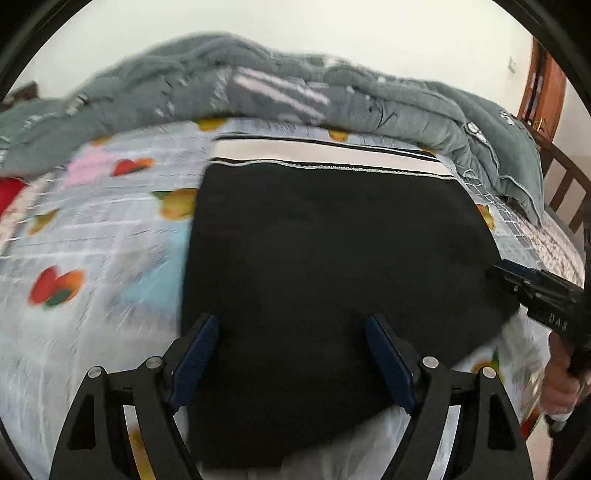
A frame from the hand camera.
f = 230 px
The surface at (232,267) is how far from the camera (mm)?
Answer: 142
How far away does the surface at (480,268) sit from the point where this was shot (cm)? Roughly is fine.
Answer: 16
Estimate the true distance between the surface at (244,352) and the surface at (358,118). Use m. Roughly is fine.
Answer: 0.44
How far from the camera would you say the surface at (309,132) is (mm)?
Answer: 385
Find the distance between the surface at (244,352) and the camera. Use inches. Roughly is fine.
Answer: 4
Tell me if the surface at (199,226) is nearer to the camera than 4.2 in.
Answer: no
